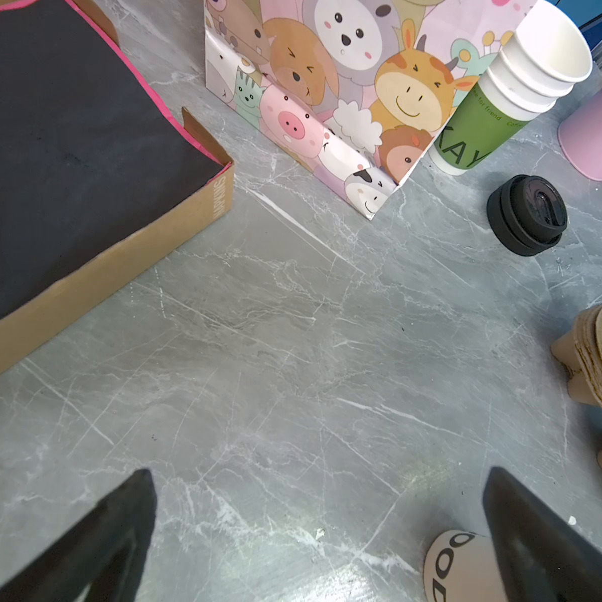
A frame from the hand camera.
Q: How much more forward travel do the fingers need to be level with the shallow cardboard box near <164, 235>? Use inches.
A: 6.9 in
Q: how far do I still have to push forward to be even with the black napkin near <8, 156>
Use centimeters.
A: 17.5 cm
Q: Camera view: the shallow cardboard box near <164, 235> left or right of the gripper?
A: left
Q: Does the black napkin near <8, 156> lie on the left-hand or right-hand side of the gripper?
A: left
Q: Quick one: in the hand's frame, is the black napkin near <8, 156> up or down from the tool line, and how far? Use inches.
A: up: 2.5 in
